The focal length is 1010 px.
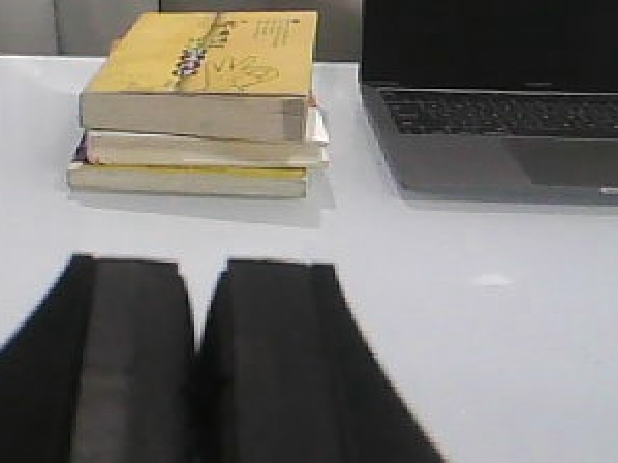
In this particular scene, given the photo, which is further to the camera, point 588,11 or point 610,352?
point 588,11

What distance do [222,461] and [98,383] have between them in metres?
0.015

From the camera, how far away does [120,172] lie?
0.638 metres

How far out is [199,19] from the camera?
0.789 meters

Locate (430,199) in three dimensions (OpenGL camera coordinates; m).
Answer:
(0.077, 0.021, -0.662)

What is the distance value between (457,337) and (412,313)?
2.8 cm

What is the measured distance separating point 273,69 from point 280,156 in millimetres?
67

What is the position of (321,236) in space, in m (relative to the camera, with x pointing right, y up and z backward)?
(0.007, -0.003, -0.605)

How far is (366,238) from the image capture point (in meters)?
0.609

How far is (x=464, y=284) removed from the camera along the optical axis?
22.27 inches

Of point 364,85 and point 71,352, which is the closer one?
point 71,352

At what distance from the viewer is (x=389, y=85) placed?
2.757 ft

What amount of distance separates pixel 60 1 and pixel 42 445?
109.9 centimetres

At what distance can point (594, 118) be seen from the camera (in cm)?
79.4

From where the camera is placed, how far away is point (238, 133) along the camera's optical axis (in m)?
0.633

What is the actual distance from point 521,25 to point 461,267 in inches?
13.05

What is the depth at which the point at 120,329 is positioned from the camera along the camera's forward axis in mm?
101

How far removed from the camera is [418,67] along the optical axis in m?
0.842

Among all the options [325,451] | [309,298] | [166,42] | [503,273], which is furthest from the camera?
[166,42]

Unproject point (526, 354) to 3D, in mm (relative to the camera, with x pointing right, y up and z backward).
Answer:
(102, -57, -509)

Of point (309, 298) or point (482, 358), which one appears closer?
point (309, 298)

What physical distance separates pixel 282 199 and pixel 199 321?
0.497ft

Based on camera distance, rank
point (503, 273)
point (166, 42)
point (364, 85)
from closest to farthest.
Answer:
point (503, 273) → point (166, 42) → point (364, 85)
